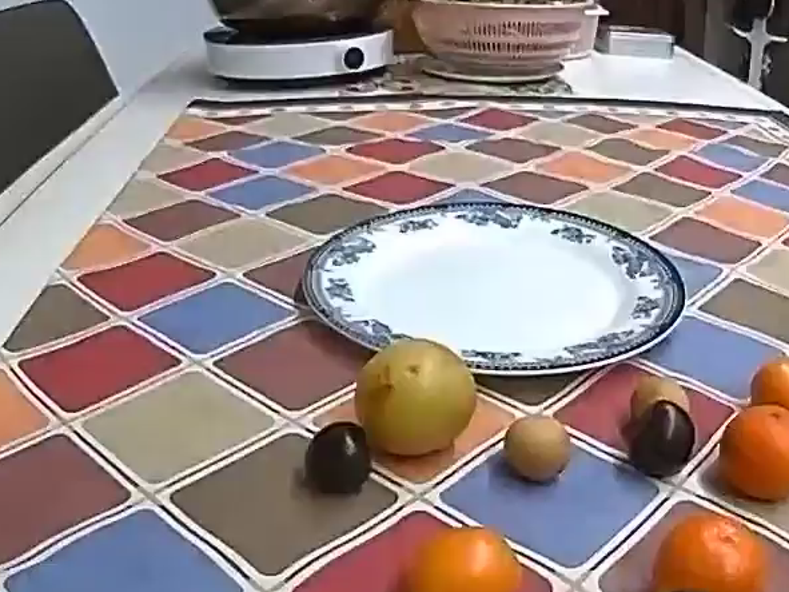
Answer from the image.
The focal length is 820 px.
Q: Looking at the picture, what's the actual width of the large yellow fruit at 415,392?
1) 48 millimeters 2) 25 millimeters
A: 1)
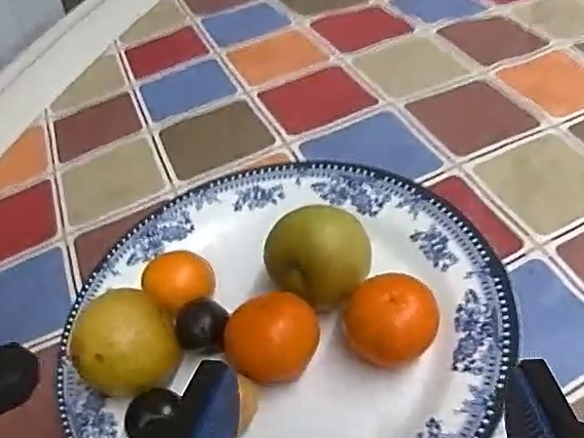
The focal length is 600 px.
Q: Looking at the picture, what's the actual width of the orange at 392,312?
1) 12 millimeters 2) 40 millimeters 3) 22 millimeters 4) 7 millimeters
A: 2)
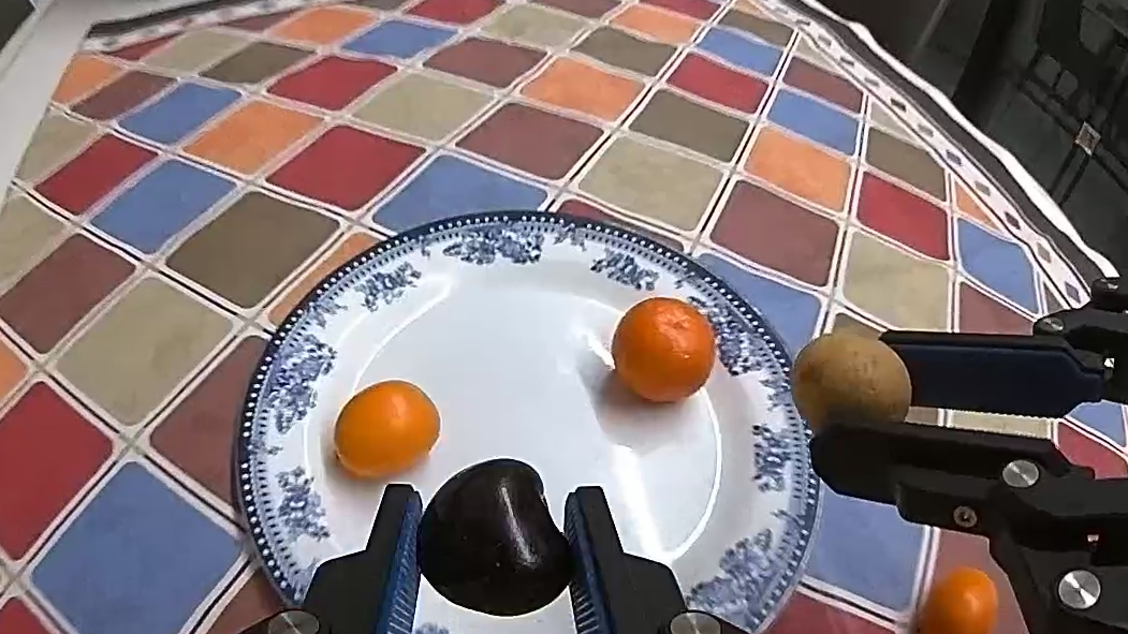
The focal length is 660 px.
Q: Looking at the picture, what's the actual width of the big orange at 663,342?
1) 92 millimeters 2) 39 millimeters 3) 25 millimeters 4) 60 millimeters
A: 2)
